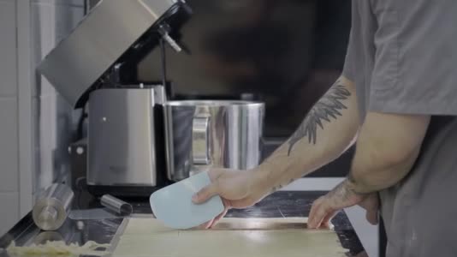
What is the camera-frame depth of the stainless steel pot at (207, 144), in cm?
332.2
